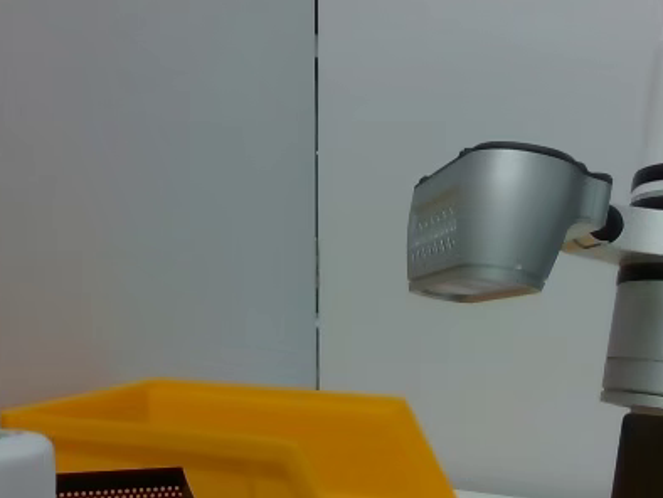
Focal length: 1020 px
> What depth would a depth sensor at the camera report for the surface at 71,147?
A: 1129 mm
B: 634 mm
B: 634 mm
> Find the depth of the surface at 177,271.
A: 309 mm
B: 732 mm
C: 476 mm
B: 732 mm
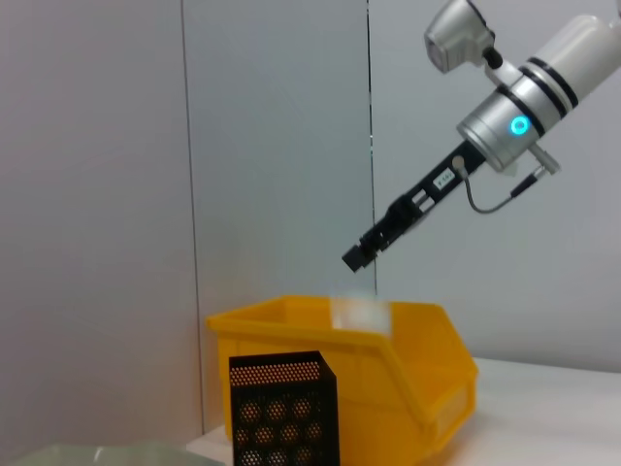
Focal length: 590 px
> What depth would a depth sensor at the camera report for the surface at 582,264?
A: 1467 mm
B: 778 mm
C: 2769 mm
B: 778 mm
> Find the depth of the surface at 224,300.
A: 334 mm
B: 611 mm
B: 611 mm
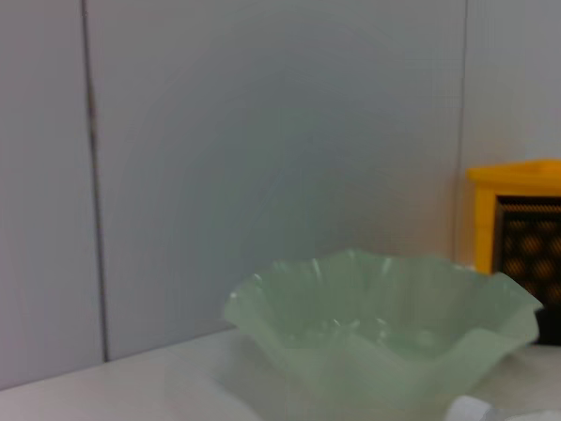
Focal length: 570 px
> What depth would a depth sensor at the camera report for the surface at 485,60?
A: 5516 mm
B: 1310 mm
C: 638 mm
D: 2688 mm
C: 638 mm
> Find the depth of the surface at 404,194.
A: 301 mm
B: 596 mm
B: 596 mm
